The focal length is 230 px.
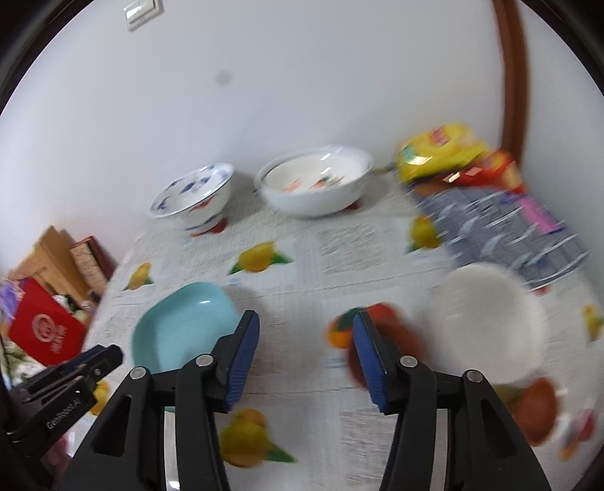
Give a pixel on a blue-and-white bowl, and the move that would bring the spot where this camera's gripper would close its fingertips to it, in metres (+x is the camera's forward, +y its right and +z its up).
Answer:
(193, 196), offset (0.325, -0.251, 0.169)

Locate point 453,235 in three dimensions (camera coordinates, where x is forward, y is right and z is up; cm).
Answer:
(26.5, 19.6, 2.9)

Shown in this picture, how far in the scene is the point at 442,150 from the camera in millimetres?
334

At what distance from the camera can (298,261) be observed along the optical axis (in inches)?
12.32

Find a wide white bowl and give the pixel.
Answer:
(317,185)

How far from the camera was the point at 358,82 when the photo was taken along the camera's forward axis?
1.160 ft

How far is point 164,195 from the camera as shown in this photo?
1.344 ft

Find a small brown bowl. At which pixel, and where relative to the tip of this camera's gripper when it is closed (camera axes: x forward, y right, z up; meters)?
[404,336], offset (0.061, 0.088, -0.036)

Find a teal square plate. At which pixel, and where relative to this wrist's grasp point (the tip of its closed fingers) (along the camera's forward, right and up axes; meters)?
[185,332], offset (0.115, -0.149, -0.055)

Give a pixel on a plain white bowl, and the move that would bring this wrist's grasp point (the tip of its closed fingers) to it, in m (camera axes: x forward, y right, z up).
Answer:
(491, 325), offset (0.063, 0.206, -0.040)

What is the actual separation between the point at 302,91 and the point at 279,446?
53.3 centimetres

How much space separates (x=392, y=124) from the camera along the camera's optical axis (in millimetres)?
415

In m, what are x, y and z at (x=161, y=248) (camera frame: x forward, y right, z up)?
(0.401, -0.292, 0.018)

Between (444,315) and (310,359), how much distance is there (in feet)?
0.440

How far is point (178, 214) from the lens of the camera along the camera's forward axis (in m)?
0.329

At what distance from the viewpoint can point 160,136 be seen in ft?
1.274

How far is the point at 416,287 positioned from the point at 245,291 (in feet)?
0.699

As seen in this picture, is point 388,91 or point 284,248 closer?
point 284,248

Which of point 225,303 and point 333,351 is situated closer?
point 333,351

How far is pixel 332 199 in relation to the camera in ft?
1.064

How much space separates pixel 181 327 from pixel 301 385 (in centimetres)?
16.3

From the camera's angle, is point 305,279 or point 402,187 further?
point 402,187
